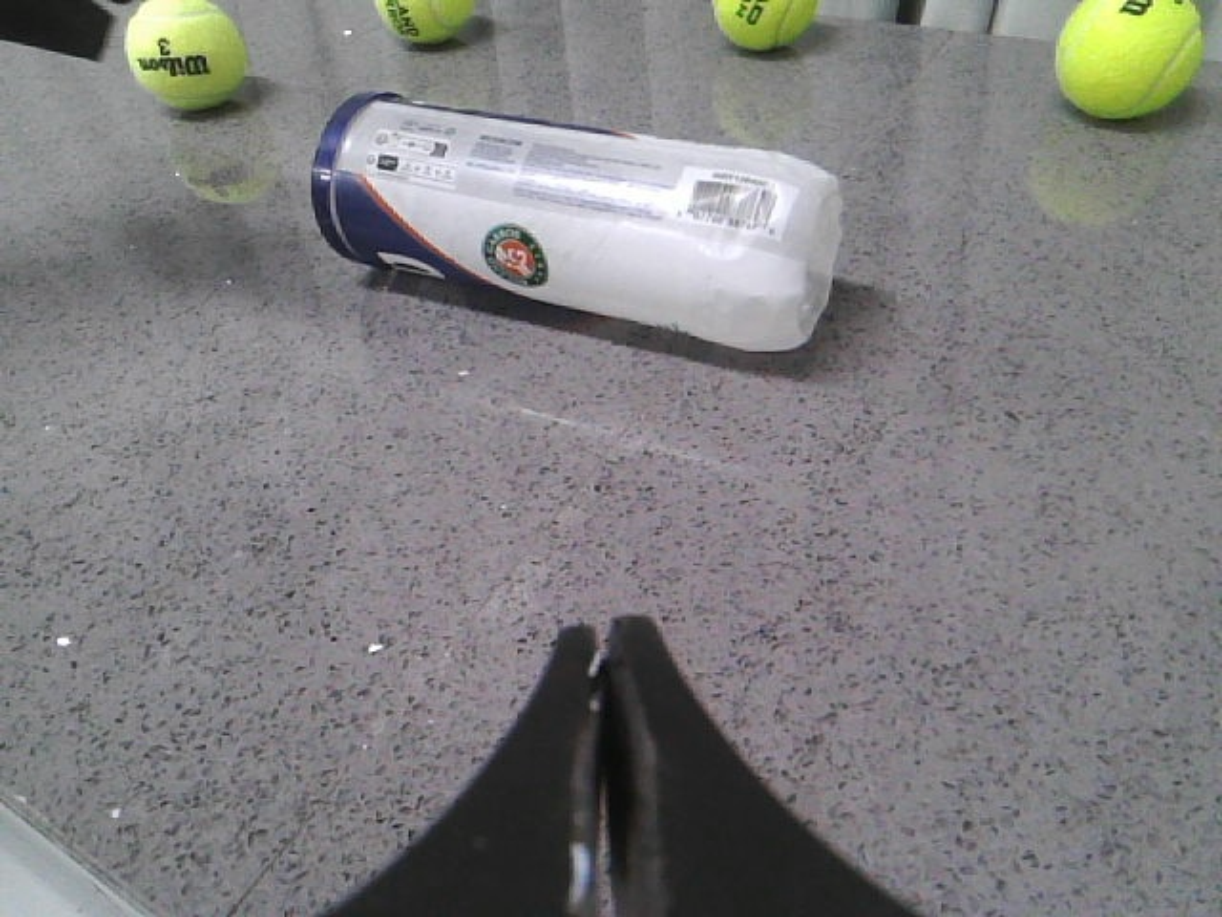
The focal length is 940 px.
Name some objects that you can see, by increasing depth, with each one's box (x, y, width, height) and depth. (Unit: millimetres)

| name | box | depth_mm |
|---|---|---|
| white plastic tube | [313, 94, 529, 258] | 336 |
| yellow tennis ball | [1056, 0, 147, 118] | 472 |
| yellow tennis ball | [124, 0, 124, 111] | 565 |

